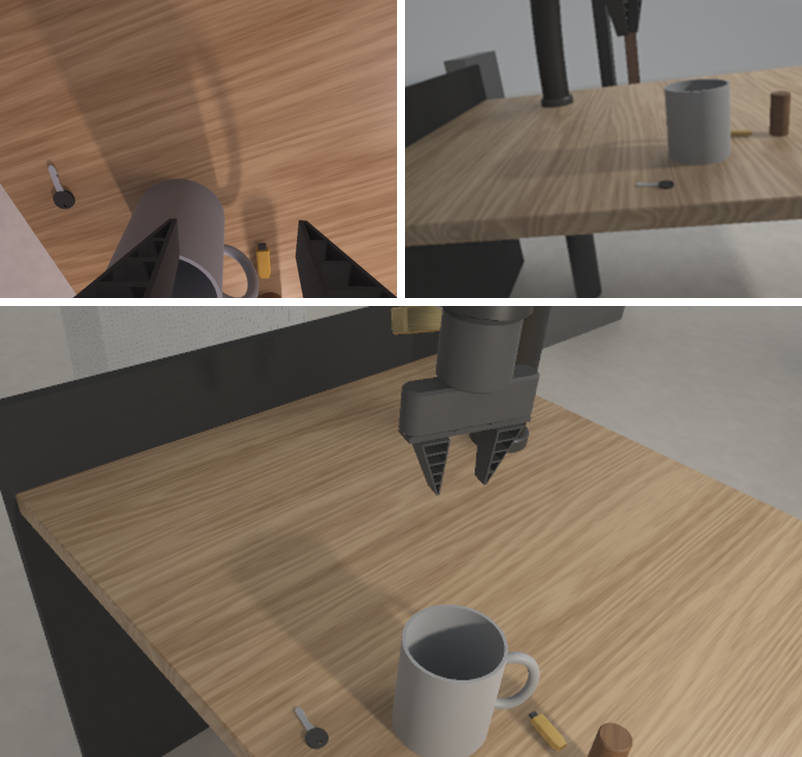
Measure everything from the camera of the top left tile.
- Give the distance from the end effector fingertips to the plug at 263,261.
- 23.6 centimeters
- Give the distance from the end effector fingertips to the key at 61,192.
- 25.6 centimeters
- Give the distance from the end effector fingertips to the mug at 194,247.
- 12.0 centimeters
